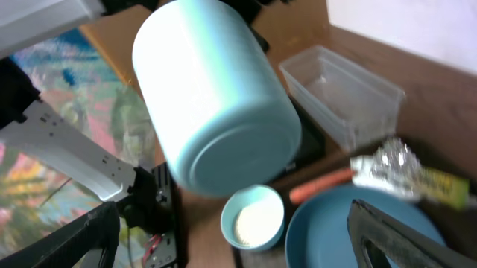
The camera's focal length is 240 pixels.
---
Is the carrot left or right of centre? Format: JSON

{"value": "right"}

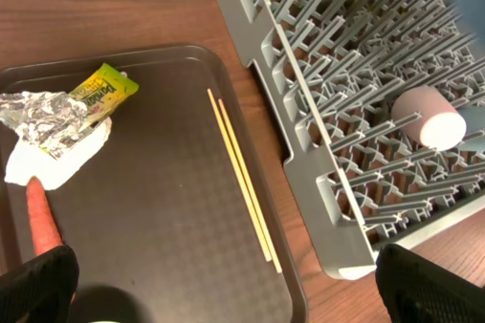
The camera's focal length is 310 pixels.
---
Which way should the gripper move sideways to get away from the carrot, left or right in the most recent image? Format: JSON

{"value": "right"}

